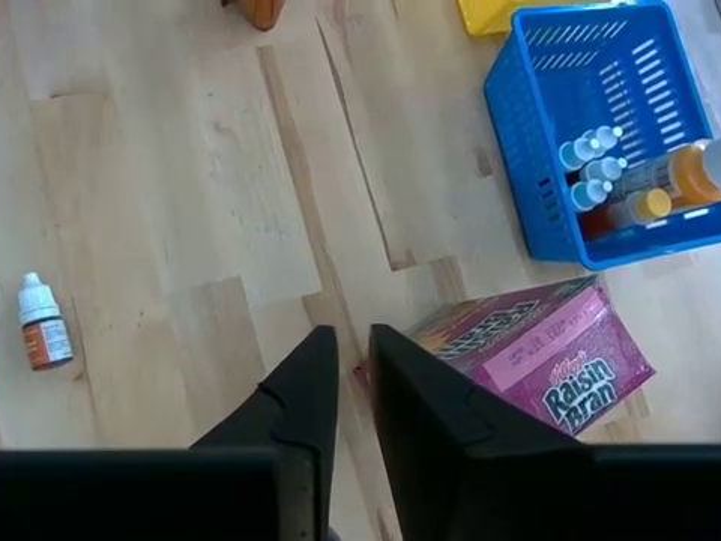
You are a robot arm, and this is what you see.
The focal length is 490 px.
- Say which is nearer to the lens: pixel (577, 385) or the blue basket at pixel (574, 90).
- Pixel (577, 385).
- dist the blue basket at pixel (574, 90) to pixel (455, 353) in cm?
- 24.7 cm.
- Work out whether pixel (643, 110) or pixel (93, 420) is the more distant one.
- Pixel (643, 110).
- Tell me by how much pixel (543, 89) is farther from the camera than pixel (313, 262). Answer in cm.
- 6.4 cm.
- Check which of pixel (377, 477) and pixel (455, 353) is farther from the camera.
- Pixel (377, 477).
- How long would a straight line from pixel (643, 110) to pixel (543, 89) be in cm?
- 6.3 cm.
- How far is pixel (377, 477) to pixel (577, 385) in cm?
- 14.1 cm.
